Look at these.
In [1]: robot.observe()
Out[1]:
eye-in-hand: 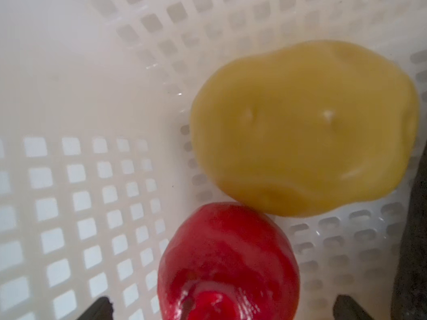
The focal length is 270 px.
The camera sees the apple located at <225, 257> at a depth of 0.101 m.
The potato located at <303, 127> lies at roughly 0.095 m from the camera.
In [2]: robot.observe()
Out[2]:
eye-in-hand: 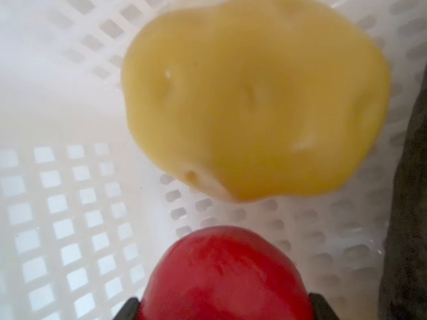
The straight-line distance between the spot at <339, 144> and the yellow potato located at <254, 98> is 0.029 m.
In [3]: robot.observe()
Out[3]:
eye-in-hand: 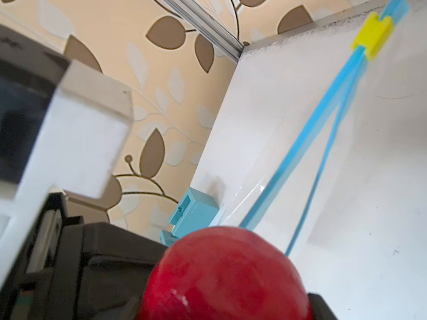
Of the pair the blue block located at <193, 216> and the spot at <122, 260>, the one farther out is the blue block located at <193, 216>.
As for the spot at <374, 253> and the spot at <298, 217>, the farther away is the spot at <298, 217>.
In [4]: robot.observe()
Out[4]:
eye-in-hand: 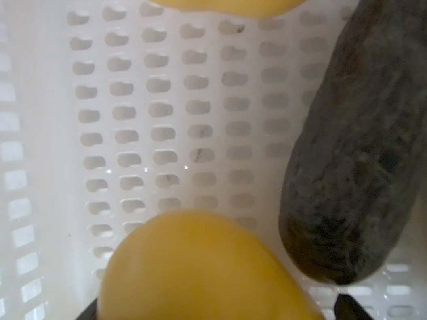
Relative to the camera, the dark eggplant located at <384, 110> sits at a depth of 0.071 m.
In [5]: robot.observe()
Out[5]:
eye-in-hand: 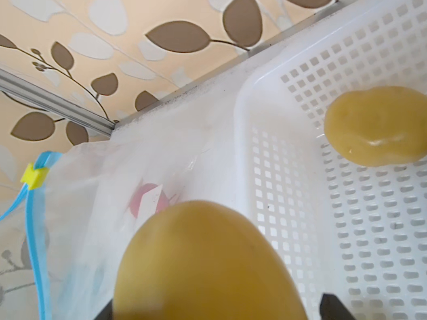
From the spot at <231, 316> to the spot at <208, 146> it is 0.402 m.
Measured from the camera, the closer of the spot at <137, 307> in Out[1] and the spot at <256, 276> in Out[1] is the spot at <256, 276> in Out[1].
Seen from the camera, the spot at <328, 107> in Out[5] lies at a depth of 0.264 m.
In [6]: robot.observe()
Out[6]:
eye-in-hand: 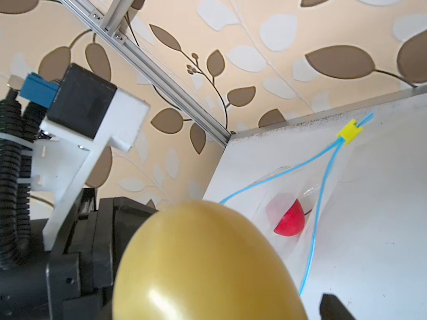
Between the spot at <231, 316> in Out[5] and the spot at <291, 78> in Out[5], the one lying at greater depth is the spot at <291, 78> in Out[5].
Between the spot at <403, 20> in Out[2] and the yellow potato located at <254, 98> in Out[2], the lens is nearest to the yellow potato located at <254, 98> in Out[2].
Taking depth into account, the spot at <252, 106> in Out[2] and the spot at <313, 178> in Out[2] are 0.030 m apart.
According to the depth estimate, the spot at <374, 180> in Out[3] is 0.305 m from the camera.
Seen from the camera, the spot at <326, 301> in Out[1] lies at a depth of 0.143 m.
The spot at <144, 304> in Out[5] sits 0.071 m from the camera.
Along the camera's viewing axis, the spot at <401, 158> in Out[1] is 0.097 m out.
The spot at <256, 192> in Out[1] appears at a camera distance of 0.109 m.
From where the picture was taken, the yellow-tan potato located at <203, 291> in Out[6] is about 0.066 m away.
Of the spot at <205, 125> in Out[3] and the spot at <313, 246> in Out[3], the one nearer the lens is the spot at <313, 246> in Out[3].
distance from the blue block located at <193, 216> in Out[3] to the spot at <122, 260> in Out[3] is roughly 0.381 m
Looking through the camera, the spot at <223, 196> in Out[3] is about 0.515 m away.
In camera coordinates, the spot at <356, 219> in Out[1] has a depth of 0.139 m.
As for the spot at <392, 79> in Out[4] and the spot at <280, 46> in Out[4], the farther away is the spot at <280, 46> in Out[4].
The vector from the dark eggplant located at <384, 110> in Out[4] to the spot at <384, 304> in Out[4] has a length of 0.086 m.
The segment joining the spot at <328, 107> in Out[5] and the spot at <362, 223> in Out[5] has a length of 0.111 m.
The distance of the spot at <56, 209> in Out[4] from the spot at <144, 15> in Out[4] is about 0.084 m.
